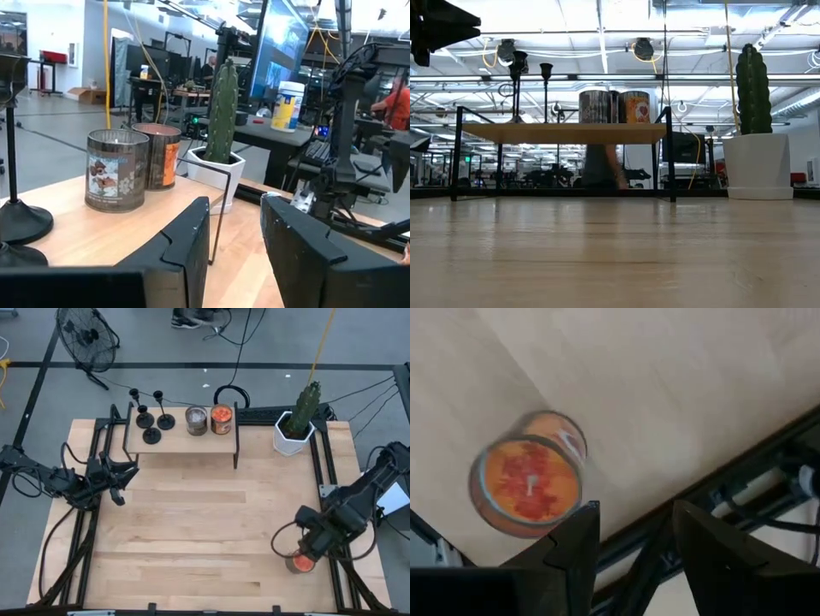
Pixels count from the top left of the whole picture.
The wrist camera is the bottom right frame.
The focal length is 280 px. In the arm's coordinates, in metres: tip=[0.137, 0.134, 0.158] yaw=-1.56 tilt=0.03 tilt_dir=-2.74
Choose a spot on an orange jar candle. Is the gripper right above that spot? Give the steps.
Orange jar candle: at (529, 486)
Spot straight below the gripper: (618, 416)
Gap right in the picture ~ -0.065 m
Gap up in the picture ~ -0.030 m
Picture right, in the arm's axes = (cos(yaw), sin(yaw)) = (cos(-1.56), sin(-1.56)) = (0.011, -1.000)
Picture up, in the arm's axes = (-sin(yaw), cos(yaw)) = (1.000, 0.011)
Move = gap right * picture right + gap up * picture up = -0.065 * (0.011, -1.000) + (-0.030) * (1.000, 0.011) = (-0.031, 0.065) m
Target = tip + move = (0.137, 0.134) + (-0.031, 0.065) = (0.106, 0.199) m
Length of the move = sqrt((-0.031)**2 + 0.065**2) = 0.072 m
Lined up (within 0.02 m)? 0.072 >= 0.02, so no
